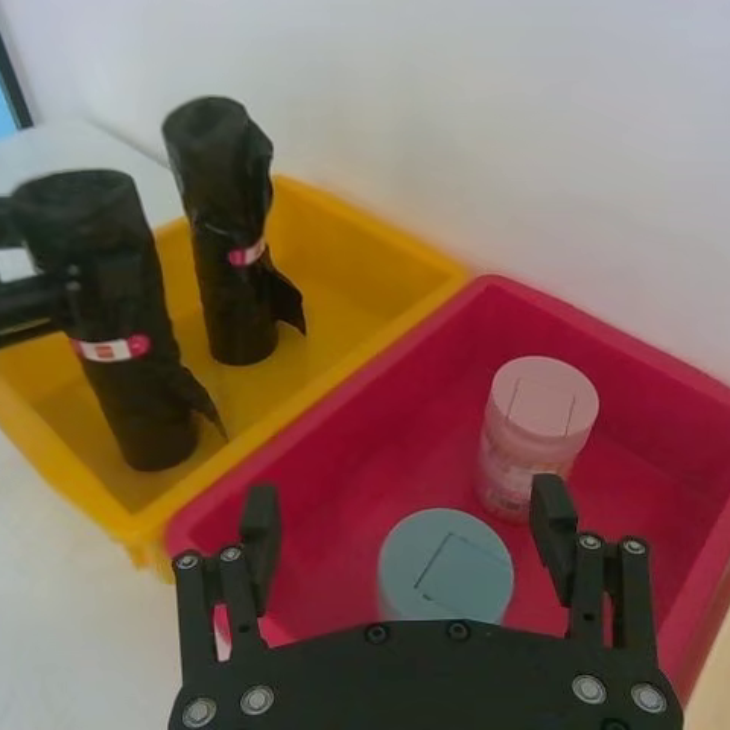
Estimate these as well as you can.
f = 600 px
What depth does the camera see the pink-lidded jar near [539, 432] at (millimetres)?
261 millimetres or so.
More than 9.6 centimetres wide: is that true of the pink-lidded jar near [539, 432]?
no
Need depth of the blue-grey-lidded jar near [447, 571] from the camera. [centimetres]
Estimated at 21.1 centimetres.
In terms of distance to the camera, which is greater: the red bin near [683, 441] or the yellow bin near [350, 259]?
My answer is the yellow bin.
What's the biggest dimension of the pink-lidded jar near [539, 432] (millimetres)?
Somewhere around 85 millimetres.
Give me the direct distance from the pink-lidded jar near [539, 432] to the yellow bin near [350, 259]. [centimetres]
Straight line: 20.3 centimetres.
